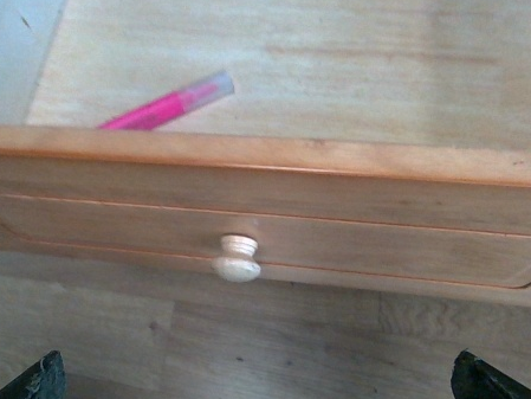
- hand-frame displacement to the pale wooden drawer at (304,51): right: 2 inches, then up: 1 inch, then forward: 10 inches
- the cream knob at (239,258) depth along approach from the jaw tips: 5 inches
- EE-frame delta to the short pink marker at (168,103): left: 1 inch, then up: 0 inches, then forward: 9 inches
